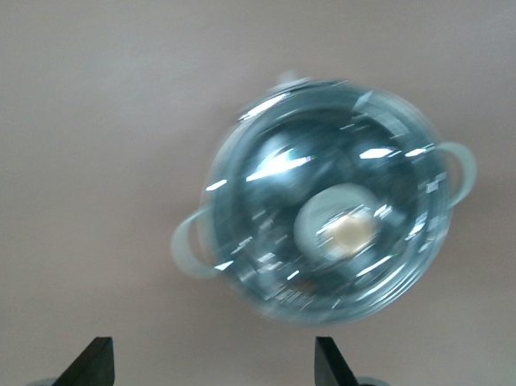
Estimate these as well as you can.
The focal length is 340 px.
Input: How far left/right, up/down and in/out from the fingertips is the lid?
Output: 10.3 cm to the right / 6.8 cm up / 19.5 cm forward.
